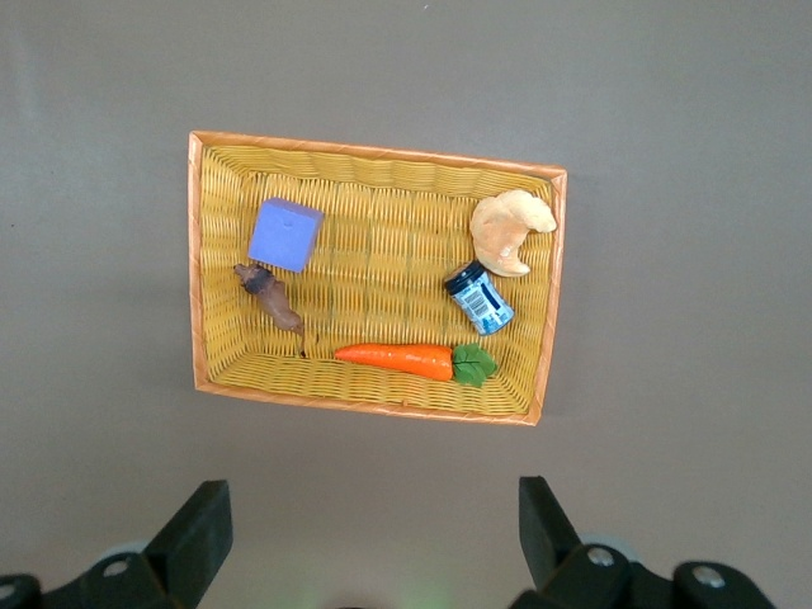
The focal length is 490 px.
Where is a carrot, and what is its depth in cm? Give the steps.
Location: (426, 360)
Opposite edges: (335, 354), (451, 363)
Size in pixels = √((451 - 335)² + (363 - 354)²) = 116 px
Actual size ≈ 13.9 cm
Distance = focal length × actual size / size in pixels = 490 × 13.9 / 116 = 58.7 cm
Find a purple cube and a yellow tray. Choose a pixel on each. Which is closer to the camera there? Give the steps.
Purple cube: pixel (283, 241), depth ≈ 50.9 cm
Yellow tray: pixel (396, 206), depth ≈ 56.1 cm
Compare the depths: 50.9 < 56.1
Closer: purple cube
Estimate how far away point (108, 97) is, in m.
0.55
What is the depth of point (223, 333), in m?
0.56
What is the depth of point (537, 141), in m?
0.55
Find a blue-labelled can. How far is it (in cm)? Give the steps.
Location: (470, 286)
Opposite edges: (459, 269), (499, 328)
Size in pixels = √((499 - 459)² + (328 - 269)²) = 71 px
Actual size ≈ 7.8 cm
Distance = focal length × actual size / size in pixels = 490 × 7.8 / 71 = 53.8 cm
